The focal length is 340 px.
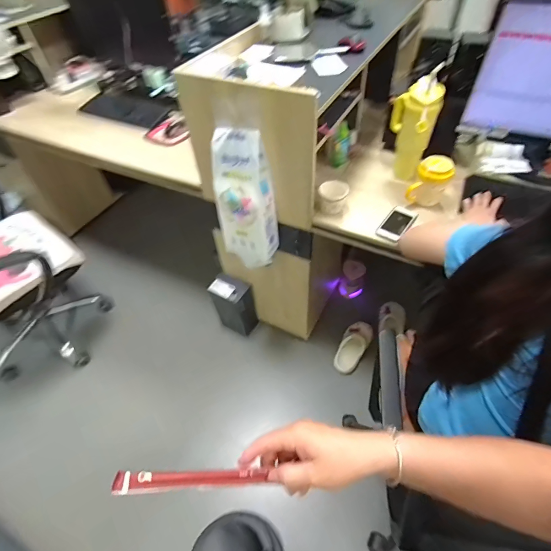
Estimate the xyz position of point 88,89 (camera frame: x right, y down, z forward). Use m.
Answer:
(-0.901, -0.896, 1.638)

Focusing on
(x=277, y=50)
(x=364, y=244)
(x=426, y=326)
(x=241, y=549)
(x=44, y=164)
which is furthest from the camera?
(x=44, y=164)

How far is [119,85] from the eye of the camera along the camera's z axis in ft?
4.973

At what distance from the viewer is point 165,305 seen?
1688 millimetres

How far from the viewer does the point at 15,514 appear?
1.336m

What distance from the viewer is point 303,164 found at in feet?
2.935

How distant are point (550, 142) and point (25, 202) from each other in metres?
2.295

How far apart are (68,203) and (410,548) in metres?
2.055

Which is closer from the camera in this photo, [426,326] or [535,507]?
[535,507]

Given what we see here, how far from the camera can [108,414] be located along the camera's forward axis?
1618mm

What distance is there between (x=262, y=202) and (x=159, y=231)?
124.5cm

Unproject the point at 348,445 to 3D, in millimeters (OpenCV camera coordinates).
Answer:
(74, 173, 347)

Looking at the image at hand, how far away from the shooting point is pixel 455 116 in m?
0.954

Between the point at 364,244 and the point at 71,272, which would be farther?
the point at 71,272

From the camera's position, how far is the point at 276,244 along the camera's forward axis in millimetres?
1078

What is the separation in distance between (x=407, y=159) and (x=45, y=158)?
1.733 m

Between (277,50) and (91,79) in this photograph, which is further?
(91,79)

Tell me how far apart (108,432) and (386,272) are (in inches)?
58.47

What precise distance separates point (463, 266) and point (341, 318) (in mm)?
980

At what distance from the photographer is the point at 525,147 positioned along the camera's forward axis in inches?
41.48

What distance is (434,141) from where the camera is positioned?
101.5 cm

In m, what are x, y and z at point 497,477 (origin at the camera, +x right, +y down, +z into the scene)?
(0.212, 0.193, 0.326)

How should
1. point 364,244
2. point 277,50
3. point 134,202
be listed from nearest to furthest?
1. point 364,244
2. point 277,50
3. point 134,202
